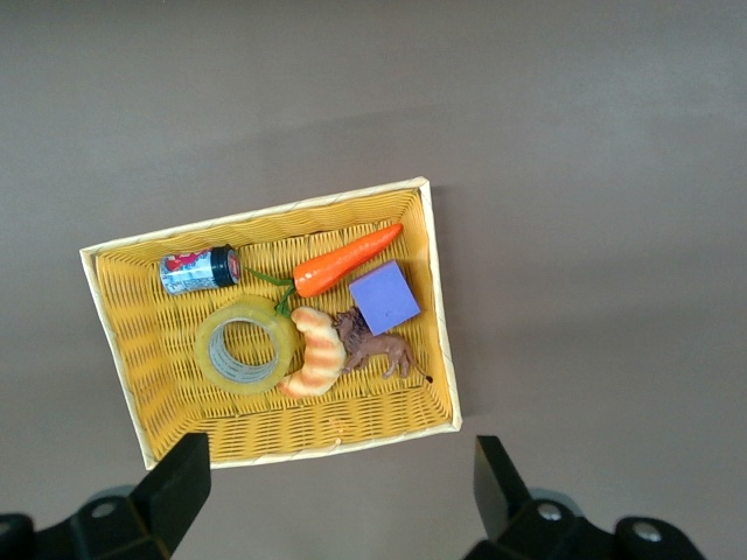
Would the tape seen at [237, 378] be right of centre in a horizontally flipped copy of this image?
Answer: yes
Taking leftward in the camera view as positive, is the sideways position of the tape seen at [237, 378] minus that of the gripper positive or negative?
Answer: positive
